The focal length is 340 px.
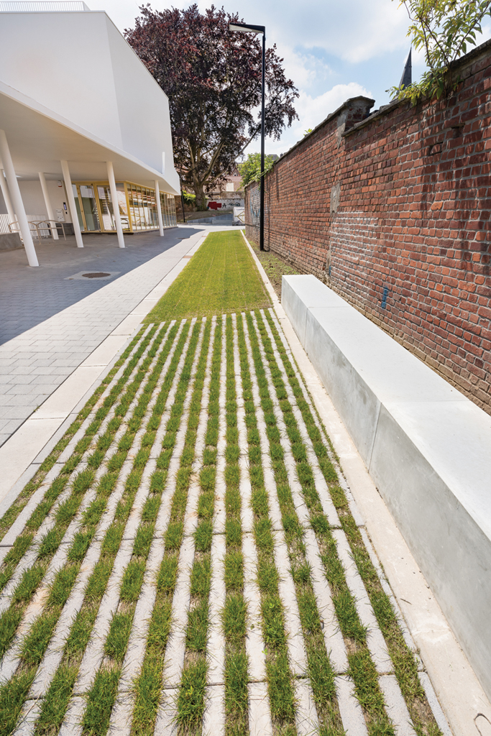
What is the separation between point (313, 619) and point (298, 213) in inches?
365

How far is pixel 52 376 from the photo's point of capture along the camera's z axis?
453 centimetres

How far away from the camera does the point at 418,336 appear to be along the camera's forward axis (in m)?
3.73

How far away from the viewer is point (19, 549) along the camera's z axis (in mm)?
2279

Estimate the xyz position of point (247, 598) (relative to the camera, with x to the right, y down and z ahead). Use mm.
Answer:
(13, 1367, 2004)

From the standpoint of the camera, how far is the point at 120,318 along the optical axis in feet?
22.9

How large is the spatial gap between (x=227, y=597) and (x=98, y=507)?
122cm

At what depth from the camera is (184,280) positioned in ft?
33.4

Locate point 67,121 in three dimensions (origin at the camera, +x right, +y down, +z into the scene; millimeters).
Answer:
(-5486, -7607, 10438)

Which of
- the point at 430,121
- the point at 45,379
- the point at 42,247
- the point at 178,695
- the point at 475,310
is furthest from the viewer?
the point at 42,247

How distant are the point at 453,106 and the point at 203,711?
476cm

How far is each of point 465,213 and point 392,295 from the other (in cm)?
142

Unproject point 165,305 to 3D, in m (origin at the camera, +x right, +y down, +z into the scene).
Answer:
(-1.81, -1.41, 7.68)

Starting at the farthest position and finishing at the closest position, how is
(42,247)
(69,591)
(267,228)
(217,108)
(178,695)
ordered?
(217,108) → (42,247) → (267,228) → (69,591) → (178,695)

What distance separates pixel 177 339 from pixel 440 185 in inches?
164

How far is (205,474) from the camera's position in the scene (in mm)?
2902

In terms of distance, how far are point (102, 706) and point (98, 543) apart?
92 centimetres

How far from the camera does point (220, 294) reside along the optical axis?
27.8 feet

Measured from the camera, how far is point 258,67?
3450 centimetres

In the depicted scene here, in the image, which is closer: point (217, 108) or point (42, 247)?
point (42, 247)

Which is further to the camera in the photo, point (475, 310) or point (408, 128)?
point (408, 128)

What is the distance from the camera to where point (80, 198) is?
23188 millimetres

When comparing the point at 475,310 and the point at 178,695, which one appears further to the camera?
the point at 475,310
